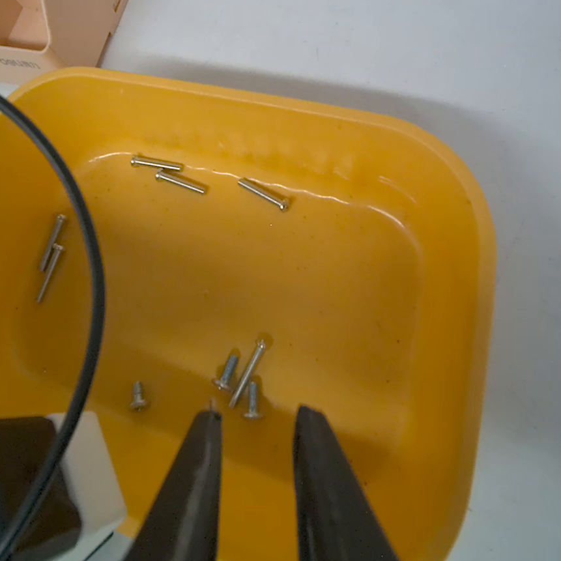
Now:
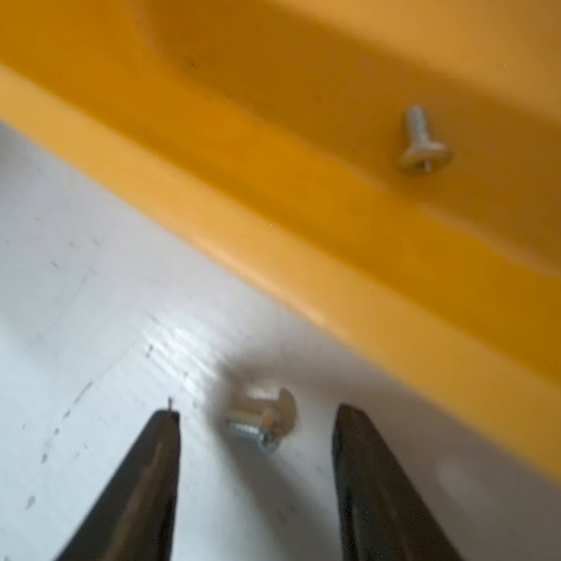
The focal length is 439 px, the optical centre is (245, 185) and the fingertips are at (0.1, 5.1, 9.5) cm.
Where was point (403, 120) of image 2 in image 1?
[132, 388]
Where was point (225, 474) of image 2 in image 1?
out of view
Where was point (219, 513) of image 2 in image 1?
out of view
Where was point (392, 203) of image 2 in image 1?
[130, 427]
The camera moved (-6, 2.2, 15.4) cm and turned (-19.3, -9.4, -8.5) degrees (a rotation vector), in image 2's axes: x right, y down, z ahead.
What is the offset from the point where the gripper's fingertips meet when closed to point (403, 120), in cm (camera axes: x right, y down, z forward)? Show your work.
In image 1: (132, 388)
Lens distortion: small
With the camera's turn undone = (132, 388) rotated by (19.3, 9.4, 8.5) degrees = (198, 213)
Shift in x = 198 − 403 = -205 px
Pixels from centre = 198 − 245 = -47 px
Depth = (focal length × move right − pixels from centre × move ahead) ÷ shift = (439 × (-6) − (-47) × 15.4) ÷ (-205) = (-2634 − (-723.8)) ÷ (-205) = -1910.2 ÷ (-205) = 9.3 cm
Right of the camera = (x − centre x) × depth ÷ focal length = (403 − 245) × 9.3 ÷ 439 = 3.3 cm
Down from the camera = (y − centre y) × depth ÷ focal length = (120 − 185) × 9.3 ÷ 439 = -1.4 cm
Offset = (right, down, depth) − fingertips = (3.3, -1.4, 9.3) − (0.1, 5.1, 9.5) = (3.2, -6.5, -0.2) cm
Between the fingers? no
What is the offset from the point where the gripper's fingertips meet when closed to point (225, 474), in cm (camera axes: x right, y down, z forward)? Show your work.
In image 1: out of view, so can't triangulate
Depth ≈ 10.3 cm
Right of the camera ≈ -0.5 cm
Down from the camera ≈ 6.3 cm
Offset = (right, down, depth) − fingertips = (-0.5, 6.3, 10.3) − (0.1, 5.1, 9.5) = (-0.6, 1.2, 0.8) cm
Between the fingers? maybe
